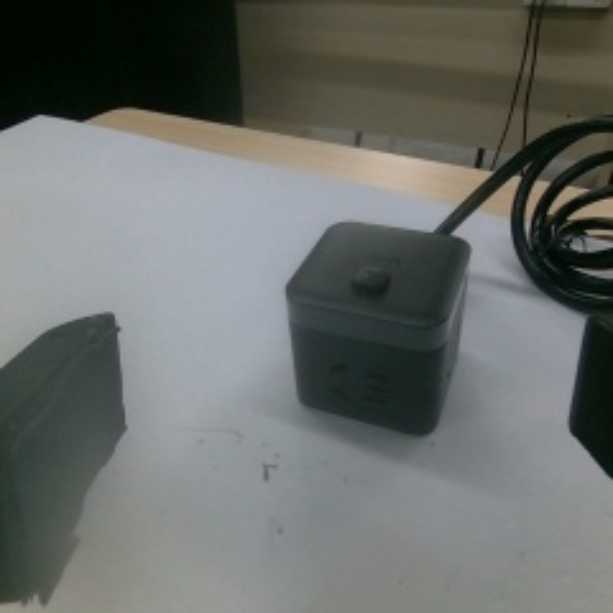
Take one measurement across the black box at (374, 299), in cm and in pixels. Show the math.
Actual size ≈ 7.6 cm
Edges: (358, 418), (385, 228)
Apparent size = √((385 - 358)² + (418 - 228)²) = 192 px
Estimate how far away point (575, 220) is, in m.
0.317
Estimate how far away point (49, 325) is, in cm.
29.0
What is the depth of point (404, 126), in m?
1.530
